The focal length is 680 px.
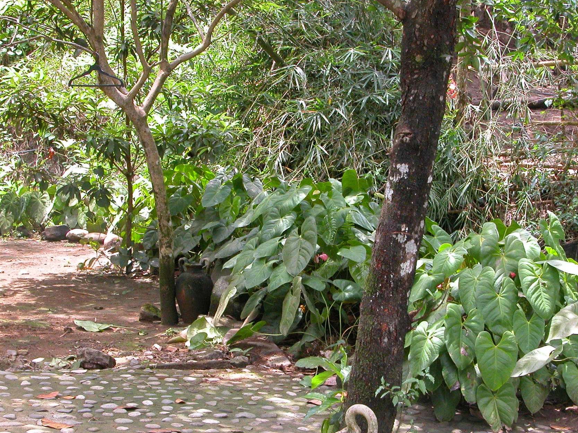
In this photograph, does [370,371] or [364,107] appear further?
[364,107]

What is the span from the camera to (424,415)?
3.63 m

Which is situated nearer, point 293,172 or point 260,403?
point 260,403

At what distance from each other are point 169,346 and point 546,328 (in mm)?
2659

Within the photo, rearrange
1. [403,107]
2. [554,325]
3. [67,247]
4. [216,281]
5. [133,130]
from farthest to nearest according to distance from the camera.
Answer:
1. [67,247]
2. [133,130]
3. [216,281]
4. [554,325]
5. [403,107]

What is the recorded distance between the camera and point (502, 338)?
336cm

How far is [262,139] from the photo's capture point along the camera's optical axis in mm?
7493

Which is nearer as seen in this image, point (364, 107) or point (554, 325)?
point (554, 325)

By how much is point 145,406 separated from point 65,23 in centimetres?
450

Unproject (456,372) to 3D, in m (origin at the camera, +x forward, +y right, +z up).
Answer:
(3.49, 0.87, -0.81)

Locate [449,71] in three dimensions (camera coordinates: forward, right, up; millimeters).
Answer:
(2572, 606, 545)

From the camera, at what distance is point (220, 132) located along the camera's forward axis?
682cm

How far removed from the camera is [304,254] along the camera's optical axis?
15.4 feet

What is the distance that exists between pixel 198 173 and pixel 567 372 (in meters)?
4.33

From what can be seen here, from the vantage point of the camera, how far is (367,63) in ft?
24.2

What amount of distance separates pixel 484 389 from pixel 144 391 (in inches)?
73.5

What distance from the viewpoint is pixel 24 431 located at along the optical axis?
3.08 meters

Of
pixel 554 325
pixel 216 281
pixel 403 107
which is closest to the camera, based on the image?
pixel 403 107

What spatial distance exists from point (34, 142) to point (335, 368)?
36.0ft

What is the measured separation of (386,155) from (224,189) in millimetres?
1988

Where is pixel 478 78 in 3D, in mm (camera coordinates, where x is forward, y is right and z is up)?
(7028, 1953, 1418)

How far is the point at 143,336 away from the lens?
5251mm

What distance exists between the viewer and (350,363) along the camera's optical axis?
14.9 ft
